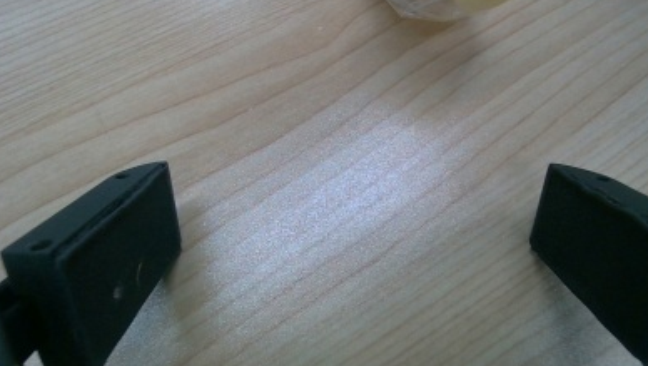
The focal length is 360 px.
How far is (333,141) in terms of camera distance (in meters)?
0.106

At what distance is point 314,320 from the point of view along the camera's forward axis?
88mm

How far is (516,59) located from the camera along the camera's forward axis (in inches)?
4.64

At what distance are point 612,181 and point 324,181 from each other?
6.6cm

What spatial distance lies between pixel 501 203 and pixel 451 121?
0.093 feet

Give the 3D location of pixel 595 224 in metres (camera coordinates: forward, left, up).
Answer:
(0.070, -0.053, -0.008)

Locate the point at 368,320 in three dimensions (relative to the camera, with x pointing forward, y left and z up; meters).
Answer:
(0.088, -0.011, -0.033)

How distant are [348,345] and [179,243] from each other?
49 mm

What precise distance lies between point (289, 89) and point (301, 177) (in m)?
0.031

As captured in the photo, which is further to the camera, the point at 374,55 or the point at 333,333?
the point at 374,55

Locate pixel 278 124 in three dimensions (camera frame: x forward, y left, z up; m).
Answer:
(0.108, 0.014, 0.017)

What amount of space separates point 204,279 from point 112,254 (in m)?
0.032

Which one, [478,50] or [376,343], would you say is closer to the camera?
[376,343]

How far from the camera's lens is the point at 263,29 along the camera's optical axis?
123 mm

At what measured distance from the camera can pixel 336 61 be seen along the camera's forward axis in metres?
0.118

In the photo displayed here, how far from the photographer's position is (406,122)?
0.356ft

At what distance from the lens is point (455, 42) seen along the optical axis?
121mm

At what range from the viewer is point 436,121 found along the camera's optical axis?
0.109 meters

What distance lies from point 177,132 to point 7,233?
50mm

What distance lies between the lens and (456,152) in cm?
10.5

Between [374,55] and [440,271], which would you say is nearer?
[440,271]
